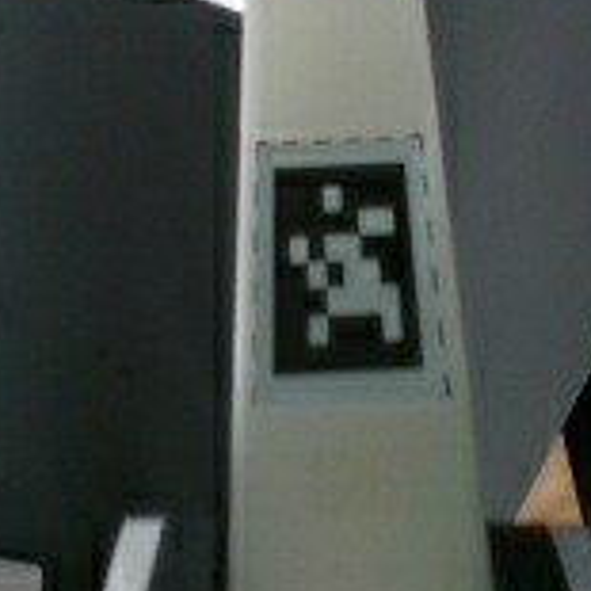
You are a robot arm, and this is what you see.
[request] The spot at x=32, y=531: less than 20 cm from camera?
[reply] no
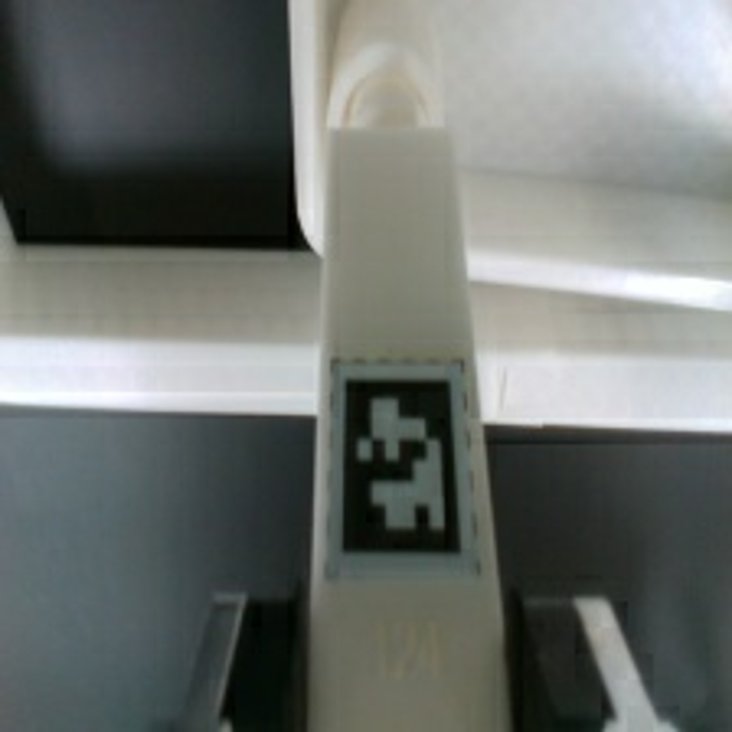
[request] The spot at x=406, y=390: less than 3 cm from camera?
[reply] no
